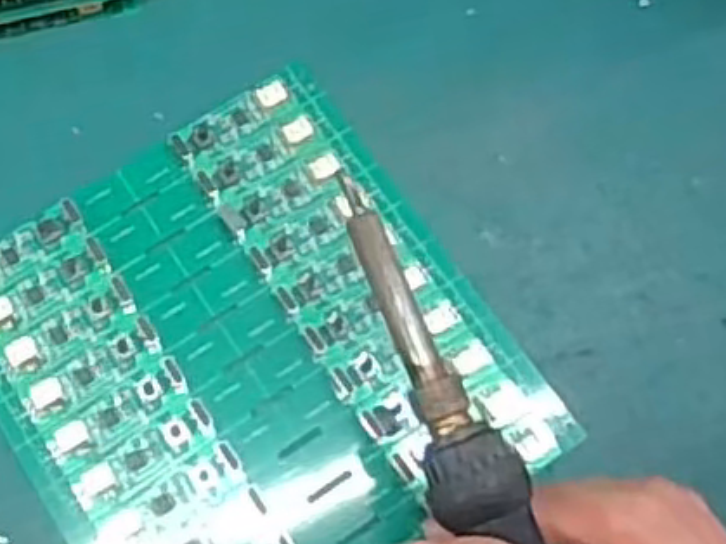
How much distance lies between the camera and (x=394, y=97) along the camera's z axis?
356 mm

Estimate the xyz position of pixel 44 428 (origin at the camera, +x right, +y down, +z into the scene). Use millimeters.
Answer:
(-89, 44, 311)

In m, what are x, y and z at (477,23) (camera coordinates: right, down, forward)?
(0.036, -0.080, 0.364)

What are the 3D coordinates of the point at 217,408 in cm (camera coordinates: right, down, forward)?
(-4.1, 3.8, 32.0)

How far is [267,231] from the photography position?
335 mm

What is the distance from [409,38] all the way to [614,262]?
3.65 inches

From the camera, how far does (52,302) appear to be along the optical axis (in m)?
0.32

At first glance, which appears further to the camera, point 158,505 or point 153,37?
point 153,37

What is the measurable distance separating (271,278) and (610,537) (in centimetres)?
11.8

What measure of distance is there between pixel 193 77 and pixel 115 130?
3.0cm

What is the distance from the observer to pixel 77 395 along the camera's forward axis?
315mm

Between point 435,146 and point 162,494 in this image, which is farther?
point 435,146

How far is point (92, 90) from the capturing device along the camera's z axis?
343mm

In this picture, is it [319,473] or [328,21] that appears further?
[328,21]

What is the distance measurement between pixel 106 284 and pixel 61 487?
0.191ft

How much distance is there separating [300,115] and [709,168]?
4.96 inches

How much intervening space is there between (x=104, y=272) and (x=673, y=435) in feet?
0.55

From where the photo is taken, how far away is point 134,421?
1.035ft

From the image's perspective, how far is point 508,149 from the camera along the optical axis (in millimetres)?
355

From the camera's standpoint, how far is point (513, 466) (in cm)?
26.6

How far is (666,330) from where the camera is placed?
344mm
